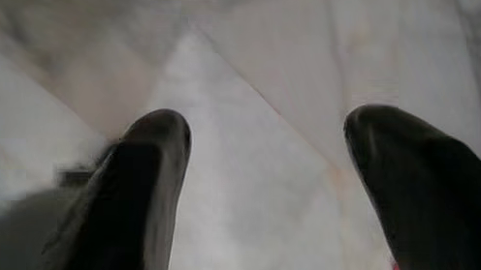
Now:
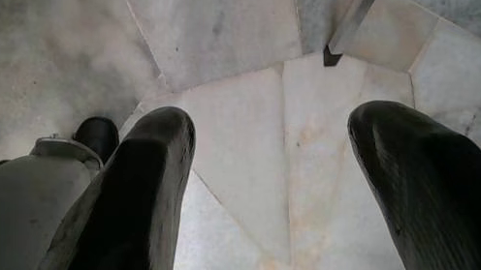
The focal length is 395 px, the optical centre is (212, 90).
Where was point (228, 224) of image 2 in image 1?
[289, 135]
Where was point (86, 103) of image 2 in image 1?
[139, 26]
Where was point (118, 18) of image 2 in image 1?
out of view
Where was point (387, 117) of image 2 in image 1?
on the gripper
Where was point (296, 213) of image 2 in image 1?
hidden
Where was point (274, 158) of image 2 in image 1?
[328, 66]
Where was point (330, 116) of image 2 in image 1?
[377, 21]
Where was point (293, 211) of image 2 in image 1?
hidden
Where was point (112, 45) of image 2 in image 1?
out of view
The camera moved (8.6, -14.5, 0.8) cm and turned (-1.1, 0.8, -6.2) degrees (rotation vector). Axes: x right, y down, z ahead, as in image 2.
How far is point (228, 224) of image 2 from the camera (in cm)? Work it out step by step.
Same point in image 1: (289, 135)
Lens distortion: small
Without the rotation = (289, 135) rotated by (1.1, -0.8, 6.2) degrees = (278, 135)
Disparity in y = 135 − 224 = -89 px
Pixels from centre = 135 − 90 = 45 px
Depth = (focal length × move down − pixels from centre × move ahead) / disparity = (395 × (-14.5) − 45 × 0.8) / (-89) = (-5727.5 − 36) / (-89) = -5763.5 / (-89) = 64.8 cm
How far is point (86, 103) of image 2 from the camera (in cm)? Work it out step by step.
Same point in image 1: (139, 26)
Lens distortion: small
Without the rotation = (139, 26) rotated by (1.1, -0.8, 6.2) degrees = (141, 10)
Disparity in y = 10 − 103 = -93 px
Pixels from centre = 10 − 90 = -80 px
Depth = (focal length × move down − pixels from centre × move ahead) / disparity = (395 × (-14.5) − (-80) × 0.8) / (-93) = (-5727.5 − (-64)) / (-93) = -5663.5 / (-93) = 60.9 cm
